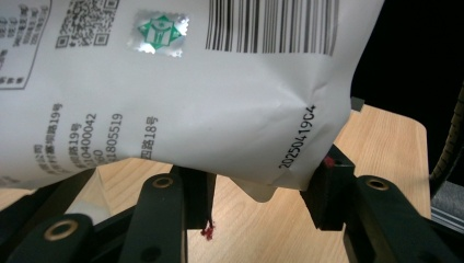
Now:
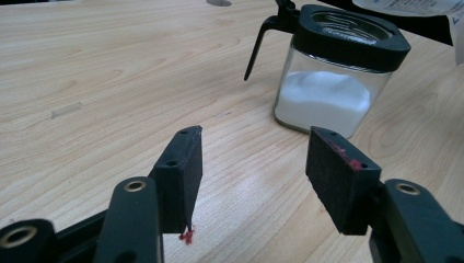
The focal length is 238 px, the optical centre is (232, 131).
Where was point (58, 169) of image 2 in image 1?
out of view
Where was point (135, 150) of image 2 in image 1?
out of view
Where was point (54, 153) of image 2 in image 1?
out of view
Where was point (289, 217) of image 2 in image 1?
out of view
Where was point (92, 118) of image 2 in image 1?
out of view
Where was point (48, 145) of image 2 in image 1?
out of view
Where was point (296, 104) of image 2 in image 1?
out of view
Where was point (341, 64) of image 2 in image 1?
out of view
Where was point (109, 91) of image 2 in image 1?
out of view
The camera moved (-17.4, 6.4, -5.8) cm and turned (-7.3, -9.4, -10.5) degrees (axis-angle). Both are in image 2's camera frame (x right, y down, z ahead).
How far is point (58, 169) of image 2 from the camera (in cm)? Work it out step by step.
Same point in image 1: out of view, so can't triangulate
Depth by eye: about 14.9 cm
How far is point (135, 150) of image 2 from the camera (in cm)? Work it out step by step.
Same point in image 1: out of view, so can't triangulate
Depth by eye: about 16.8 cm
